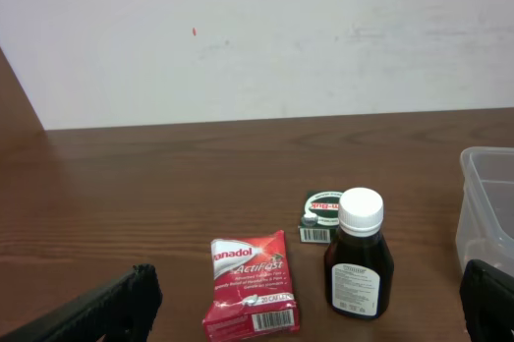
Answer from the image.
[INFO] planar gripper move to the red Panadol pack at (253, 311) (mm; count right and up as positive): -36, -129
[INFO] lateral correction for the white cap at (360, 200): right
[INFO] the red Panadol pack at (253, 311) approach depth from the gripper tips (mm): 94
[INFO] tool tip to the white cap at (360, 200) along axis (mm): 111
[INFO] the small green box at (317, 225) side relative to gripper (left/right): right
